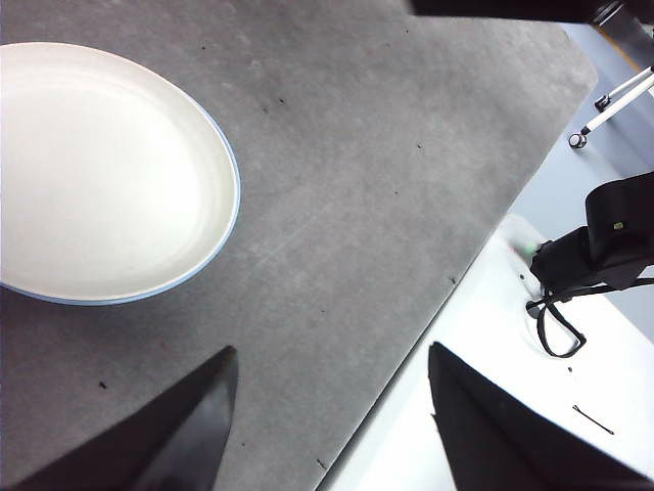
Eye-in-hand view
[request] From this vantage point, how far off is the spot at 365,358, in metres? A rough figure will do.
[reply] 0.39 m
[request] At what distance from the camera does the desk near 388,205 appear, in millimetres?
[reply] 474 mm
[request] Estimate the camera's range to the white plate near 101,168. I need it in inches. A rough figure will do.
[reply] 13 in
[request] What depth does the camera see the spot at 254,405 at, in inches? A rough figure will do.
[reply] 13 in
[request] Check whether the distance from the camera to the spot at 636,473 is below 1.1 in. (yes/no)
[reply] no
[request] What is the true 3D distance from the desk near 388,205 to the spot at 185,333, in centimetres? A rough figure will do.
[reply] 24 cm
